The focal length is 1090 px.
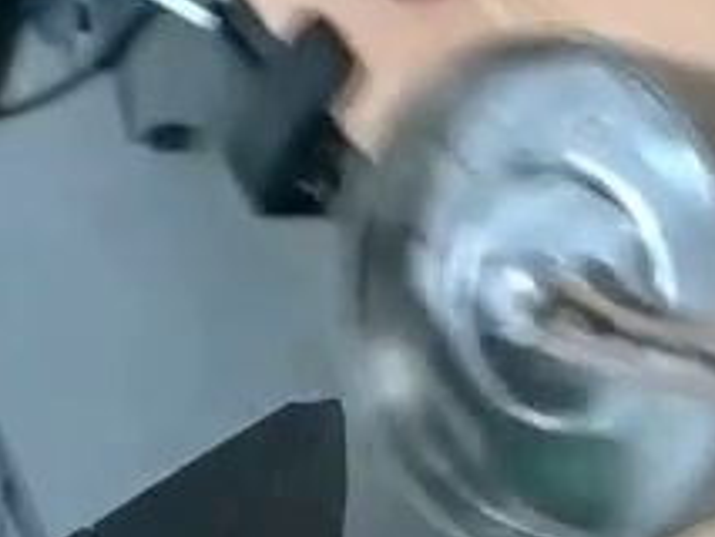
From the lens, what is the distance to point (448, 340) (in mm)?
162

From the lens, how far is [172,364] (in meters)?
1.90

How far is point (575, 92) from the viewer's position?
0.14m

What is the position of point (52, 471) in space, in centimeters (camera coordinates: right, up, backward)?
(-58.2, -39.6, -223.9)

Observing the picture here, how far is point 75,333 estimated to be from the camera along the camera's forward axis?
2.15 metres

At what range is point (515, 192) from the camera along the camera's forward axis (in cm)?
15.1

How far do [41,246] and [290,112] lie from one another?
6.584 ft

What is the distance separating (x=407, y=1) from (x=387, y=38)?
0.01m

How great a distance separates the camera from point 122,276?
6.605 feet

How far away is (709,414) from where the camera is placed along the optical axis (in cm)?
13.0

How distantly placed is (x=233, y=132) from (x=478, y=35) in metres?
0.10

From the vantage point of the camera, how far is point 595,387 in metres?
0.14

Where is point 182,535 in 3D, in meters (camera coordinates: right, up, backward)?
(-0.011, -0.018, -0.076)

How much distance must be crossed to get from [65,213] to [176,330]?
0.43 m

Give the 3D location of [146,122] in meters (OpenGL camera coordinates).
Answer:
(-0.340, 0.242, -1.867)

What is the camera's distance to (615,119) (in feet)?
0.45
